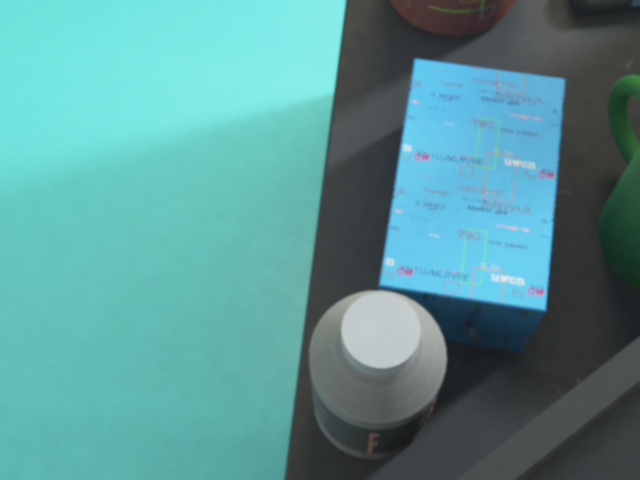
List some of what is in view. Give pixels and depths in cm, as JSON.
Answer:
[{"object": "bottle", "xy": [375, 372], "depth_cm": 37.3}]

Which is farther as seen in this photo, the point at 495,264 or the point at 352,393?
the point at 495,264

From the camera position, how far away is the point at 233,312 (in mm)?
1235

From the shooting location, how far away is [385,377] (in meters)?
0.381

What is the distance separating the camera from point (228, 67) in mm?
1374

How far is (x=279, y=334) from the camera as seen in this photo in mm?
1223

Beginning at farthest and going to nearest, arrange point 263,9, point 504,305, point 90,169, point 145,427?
point 263,9 > point 90,169 > point 145,427 > point 504,305

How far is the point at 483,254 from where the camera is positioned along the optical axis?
17.25 inches

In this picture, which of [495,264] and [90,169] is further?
[90,169]

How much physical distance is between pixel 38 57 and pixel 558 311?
42.23 inches

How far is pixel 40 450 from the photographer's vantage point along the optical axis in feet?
3.850

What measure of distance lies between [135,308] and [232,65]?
0.375m

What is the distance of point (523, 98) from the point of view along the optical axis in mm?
469

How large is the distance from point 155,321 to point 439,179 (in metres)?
0.833

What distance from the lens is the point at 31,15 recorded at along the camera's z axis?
141.4cm

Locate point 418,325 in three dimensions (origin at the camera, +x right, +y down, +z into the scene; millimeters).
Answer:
(37, 33, 373)

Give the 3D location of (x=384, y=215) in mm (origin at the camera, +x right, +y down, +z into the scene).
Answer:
(34, -13, 517)

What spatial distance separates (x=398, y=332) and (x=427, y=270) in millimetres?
70
